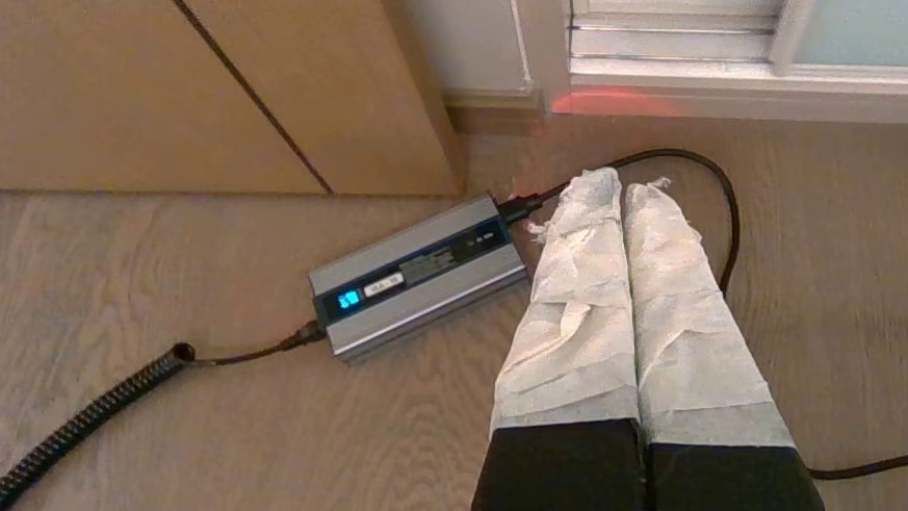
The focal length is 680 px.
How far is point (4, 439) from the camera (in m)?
0.769
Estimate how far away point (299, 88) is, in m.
0.628
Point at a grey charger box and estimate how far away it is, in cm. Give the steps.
Location: (408, 280)
Opposite edges: (320, 322), (509, 235)
Apparent size = √((509 − 320)² + (322 − 235)²) = 208 px
Physical size ≈ 22.6 cm
Depth = focal length × physical size / apparent size = 680 × 22.6 / 208 = 73.9 cm
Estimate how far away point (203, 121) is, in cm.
68.4
